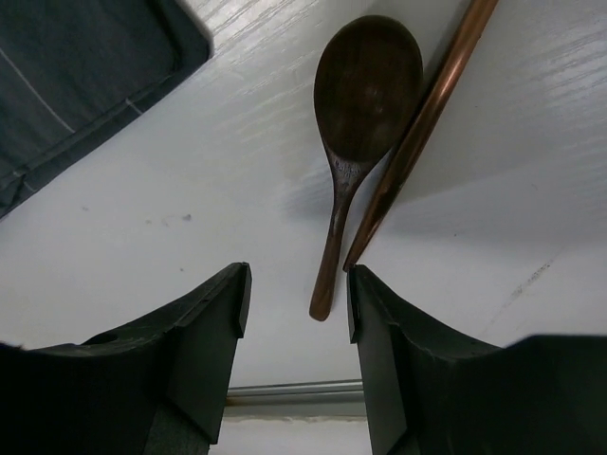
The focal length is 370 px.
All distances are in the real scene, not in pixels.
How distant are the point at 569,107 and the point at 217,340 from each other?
5.05 inches

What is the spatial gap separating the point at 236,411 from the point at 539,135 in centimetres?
35.1

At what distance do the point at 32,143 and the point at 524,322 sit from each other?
0.243 m

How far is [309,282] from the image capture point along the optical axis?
0.200 meters

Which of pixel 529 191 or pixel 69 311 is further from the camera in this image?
pixel 69 311

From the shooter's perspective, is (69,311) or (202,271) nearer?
(202,271)

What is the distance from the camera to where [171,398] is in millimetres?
75

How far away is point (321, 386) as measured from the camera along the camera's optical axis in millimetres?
283

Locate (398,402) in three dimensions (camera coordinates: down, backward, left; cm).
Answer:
(3.3, -7.0, -1.6)

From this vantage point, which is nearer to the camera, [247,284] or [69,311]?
[247,284]

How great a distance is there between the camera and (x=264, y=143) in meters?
0.148

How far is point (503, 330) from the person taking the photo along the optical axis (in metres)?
0.190

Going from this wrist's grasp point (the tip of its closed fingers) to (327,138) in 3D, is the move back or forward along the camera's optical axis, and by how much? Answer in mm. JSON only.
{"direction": "back", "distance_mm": 23}

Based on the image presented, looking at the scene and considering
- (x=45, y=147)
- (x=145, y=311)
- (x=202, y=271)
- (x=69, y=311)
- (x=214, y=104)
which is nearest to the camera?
(x=214, y=104)

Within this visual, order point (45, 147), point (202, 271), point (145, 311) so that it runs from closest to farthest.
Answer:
point (45, 147), point (202, 271), point (145, 311)

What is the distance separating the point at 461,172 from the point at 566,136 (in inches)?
1.33

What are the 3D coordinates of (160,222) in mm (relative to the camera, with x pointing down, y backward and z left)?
(-1, -196, 80)

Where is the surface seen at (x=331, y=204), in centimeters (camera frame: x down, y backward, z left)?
(-0.9, -16.0, -0.8)

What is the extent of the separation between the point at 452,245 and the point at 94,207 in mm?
185

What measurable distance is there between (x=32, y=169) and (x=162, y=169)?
2.50 inches

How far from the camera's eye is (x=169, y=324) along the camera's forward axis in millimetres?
85

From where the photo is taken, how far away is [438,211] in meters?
0.150

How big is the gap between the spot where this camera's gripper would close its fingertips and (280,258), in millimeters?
45

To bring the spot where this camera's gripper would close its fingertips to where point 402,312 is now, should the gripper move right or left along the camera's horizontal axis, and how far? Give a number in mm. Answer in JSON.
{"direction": "right", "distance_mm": 29}

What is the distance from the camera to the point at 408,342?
0.071 m

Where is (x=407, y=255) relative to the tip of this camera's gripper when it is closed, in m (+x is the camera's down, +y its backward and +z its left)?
(-0.005, -0.021, -0.050)

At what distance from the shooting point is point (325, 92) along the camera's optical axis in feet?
0.378
